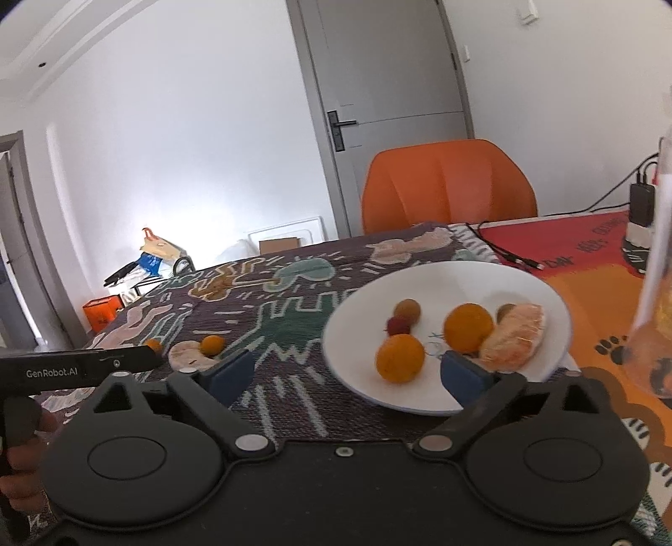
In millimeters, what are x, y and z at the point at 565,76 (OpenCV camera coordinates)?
(679, -617, 630)

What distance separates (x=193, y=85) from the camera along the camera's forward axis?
149.9cm

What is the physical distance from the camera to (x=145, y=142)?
1637 mm

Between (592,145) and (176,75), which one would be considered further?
(176,75)

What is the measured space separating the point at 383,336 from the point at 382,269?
0.555 feet

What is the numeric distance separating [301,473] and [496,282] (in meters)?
0.29

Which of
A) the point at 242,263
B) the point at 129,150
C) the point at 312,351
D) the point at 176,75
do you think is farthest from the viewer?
the point at 129,150

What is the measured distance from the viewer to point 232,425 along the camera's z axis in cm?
6.2

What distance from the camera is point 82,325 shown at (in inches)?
80.66

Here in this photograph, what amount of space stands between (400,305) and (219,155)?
177.3 centimetres

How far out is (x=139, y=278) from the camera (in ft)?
5.96

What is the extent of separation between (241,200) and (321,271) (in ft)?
4.94

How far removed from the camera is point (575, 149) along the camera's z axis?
0.73 meters

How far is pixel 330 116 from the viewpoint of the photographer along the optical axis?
157.6cm

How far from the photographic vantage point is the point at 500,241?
0.47 metres

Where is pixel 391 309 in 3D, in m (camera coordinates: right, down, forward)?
(0.047, 0.032, 0.311)

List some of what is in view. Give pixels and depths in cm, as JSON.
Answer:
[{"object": "red berry", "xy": [397, 326], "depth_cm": 27.8}]

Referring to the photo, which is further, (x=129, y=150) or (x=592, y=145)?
(x=129, y=150)
